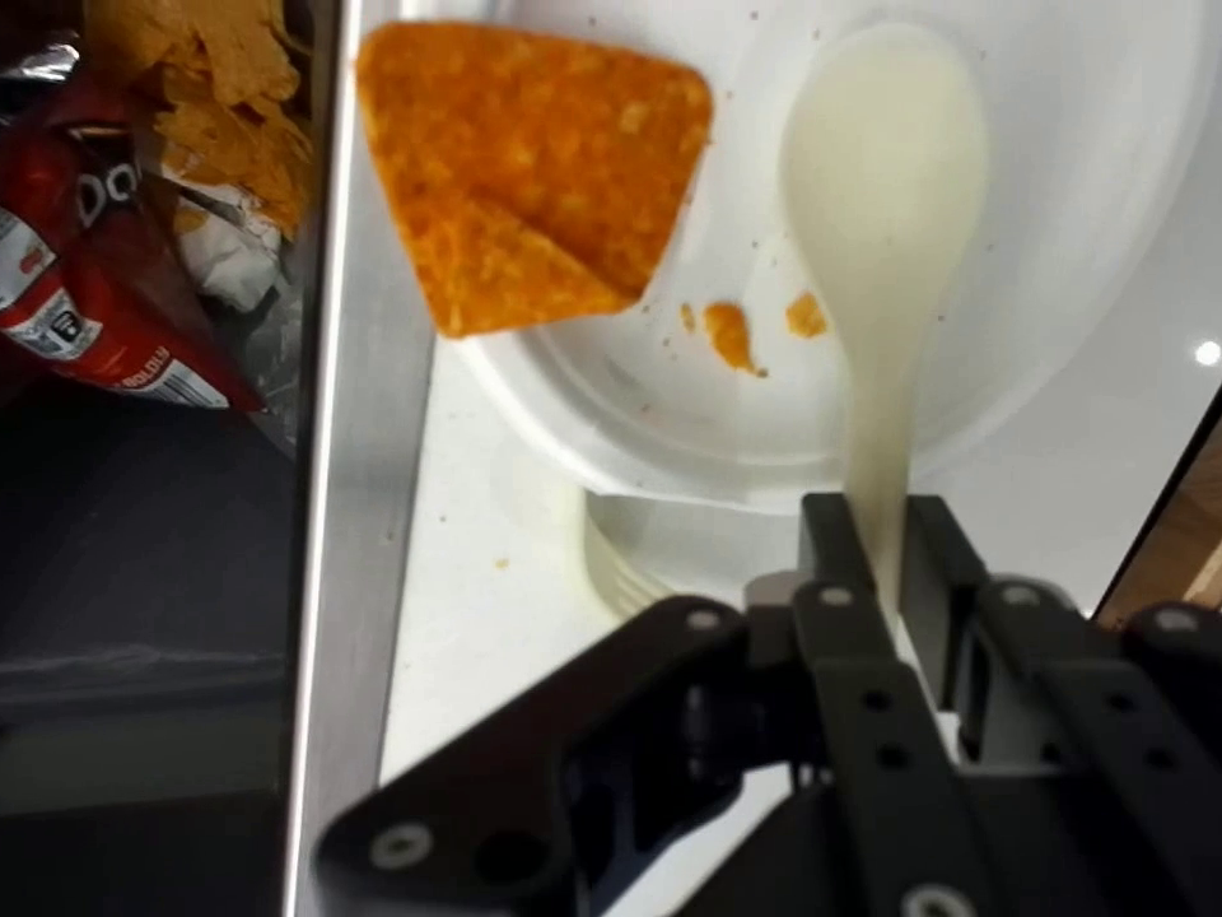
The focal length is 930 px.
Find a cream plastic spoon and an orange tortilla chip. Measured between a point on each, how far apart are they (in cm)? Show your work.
Cream plastic spoon: pixel (885, 217), depth ≈ 16.8 cm
Orange tortilla chip: pixel (541, 167), depth ≈ 14.2 cm
Gap across the image ≈ 5.7 cm
Depth gap = 16.8 − 14.2 = 2.6 cm
Total distance = √(gap across the image² + depth gap²) = √(5.7² + 2.6²) = 6.3 cm
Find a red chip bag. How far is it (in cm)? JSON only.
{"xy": [122, 256], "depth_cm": 39.0}
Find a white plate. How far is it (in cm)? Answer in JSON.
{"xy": [1063, 333], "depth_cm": 21.1}
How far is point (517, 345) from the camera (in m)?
0.159
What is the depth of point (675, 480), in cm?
18.3
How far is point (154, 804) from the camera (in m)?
0.284
